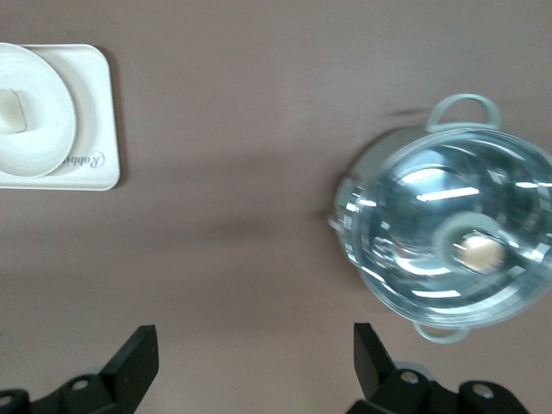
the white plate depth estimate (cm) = 52.0
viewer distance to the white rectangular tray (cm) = 53.4
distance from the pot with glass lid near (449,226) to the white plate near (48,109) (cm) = 59.4
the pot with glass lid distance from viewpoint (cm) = 35.1
